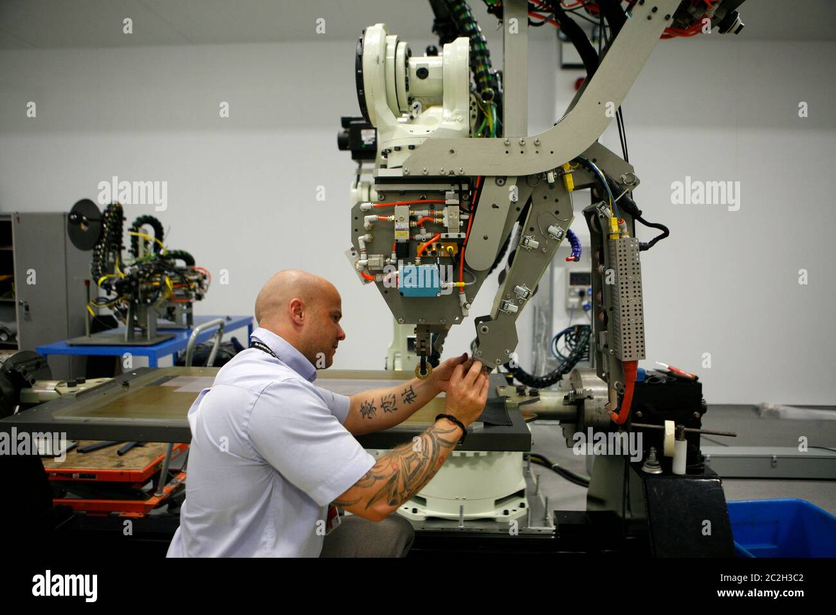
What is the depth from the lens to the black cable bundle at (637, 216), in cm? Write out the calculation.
Edge pixels: (608, 176), (646, 251)
Real size across the view ~ 28.1 cm
Size in the image = sqrt((646 - 608)**2 + (251 - 176)**2) = 84 px
Focal length ~ 470 px
Depth = focal length * real size / size in the image = 470 * 28.1 / 84 = 157.2 cm
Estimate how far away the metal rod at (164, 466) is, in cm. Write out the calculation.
Edge pixels: (171, 443), (158, 495)
Real size across the view ~ 31.1 cm
Size in the image = sqrt((171 - 158)**2 + (495 - 443)**2) = 54 px
Depth = focal length * real size / size in the image = 470 * 31.1 / 54 = 270.7 cm
